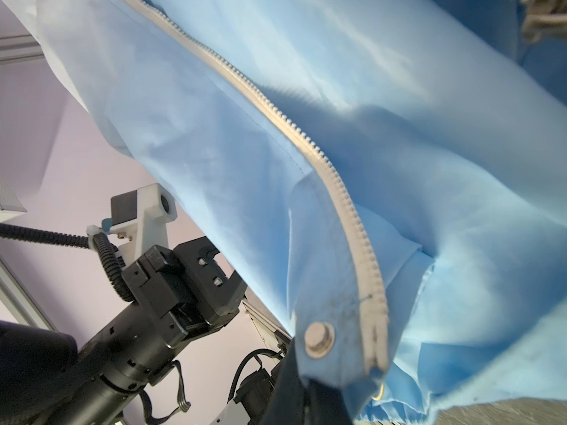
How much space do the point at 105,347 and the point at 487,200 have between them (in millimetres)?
240

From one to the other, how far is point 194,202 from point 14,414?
0.144m

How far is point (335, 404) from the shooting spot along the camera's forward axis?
0.062 m

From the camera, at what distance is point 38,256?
0.582 meters

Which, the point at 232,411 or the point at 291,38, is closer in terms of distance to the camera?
the point at 291,38

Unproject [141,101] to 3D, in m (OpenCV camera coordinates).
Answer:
(-0.080, -0.060, 0.150)

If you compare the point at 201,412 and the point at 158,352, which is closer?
the point at 158,352

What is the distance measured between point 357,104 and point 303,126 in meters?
0.027

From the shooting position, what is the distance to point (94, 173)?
619 mm

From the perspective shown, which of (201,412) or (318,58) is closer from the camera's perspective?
(318,58)

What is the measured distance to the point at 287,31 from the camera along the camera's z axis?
0.086 m

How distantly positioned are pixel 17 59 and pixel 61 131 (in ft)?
0.462

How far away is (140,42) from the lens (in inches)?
5.64

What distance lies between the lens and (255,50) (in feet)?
0.341

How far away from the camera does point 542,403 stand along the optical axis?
138mm

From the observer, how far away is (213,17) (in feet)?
0.361

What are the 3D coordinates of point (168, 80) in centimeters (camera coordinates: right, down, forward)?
(-6.1, -6.7, 13.8)
